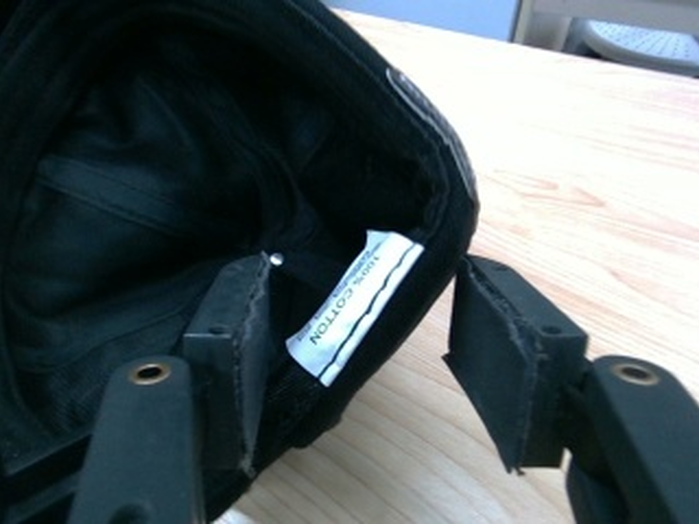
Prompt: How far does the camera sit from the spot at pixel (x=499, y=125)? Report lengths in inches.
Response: 12.6 in.

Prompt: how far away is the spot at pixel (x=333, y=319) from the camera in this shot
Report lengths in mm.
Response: 107 mm.

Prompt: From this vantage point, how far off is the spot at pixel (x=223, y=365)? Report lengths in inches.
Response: 2.9 in.

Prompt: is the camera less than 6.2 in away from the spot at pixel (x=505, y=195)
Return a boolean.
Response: False

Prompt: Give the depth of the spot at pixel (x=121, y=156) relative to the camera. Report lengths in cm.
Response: 17.5 cm.

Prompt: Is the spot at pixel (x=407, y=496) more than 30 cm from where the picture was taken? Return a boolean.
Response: False

